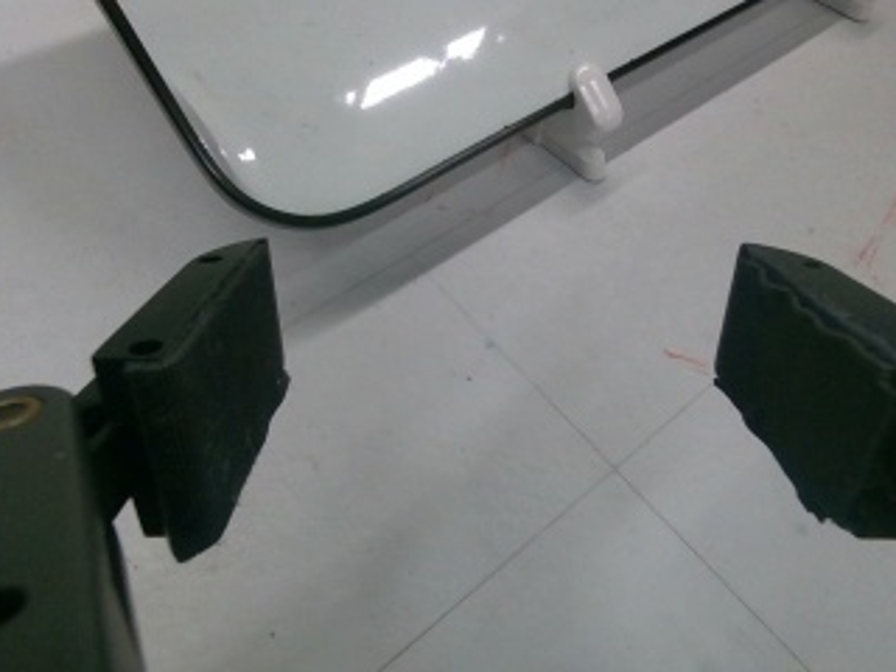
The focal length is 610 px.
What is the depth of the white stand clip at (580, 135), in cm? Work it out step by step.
Actual size ≈ 3.0 cm
Endpoints: (563, 160), (612, 91)
Apparent size = √((612 − 563)² + (160 − 91)²) = 85 px
Depth = focal length × actual size / apparent size = 610 × 3.0 / 85 = 21.5 cm
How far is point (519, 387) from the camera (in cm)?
17.4
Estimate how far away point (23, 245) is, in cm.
20.0
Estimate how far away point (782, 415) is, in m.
0.093
